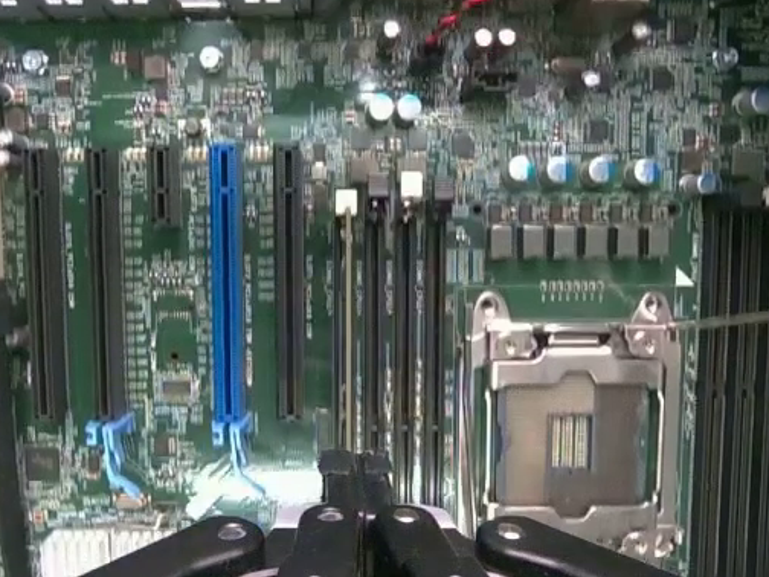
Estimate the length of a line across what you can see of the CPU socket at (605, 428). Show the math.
Actual span ≈ 6.9 cm
Edges: (482, 428), (679, 428)
Span in the image = 679 - 482 = 197 px
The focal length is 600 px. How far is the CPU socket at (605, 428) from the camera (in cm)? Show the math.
Distance from the camera = focal length · actual span / span in the image = 600 · 6.9 / 197 = 21.0 cm
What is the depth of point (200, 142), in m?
0.201
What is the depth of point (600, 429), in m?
0.204
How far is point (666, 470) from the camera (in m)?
0.206
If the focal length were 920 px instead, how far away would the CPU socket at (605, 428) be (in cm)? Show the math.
Distance from the camera = focal length · actual span / span in the image = 920 · 6.9 / 197 = 32.2 cm
